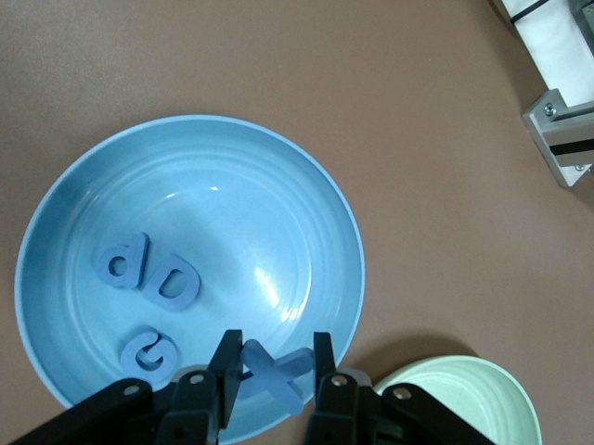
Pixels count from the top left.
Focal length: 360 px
relative depth the spot at (x=564, y=241) wrt the spot at (x=192, y=124) ... 12.5 cm.
the spot at (x=123, y=60) z-depth ... 21.5 cm.
distance to the spot at (x=431, y=103) minus distance to the spot at (x=59, y=64) ... 7.6 cm.
the spot at (x=449, y=130) depth value ... 28.8 cm.
the spot at (x=564, y=34) / the spot at (x=564, y=241) distance ... 18.3 cm.
lens-to-spot at (x=564, y=34) distance ... 31.0 cm.
the spot at (x=192, y=124) distance from the spot at (x=59, y=64) ... 8.4 cm.
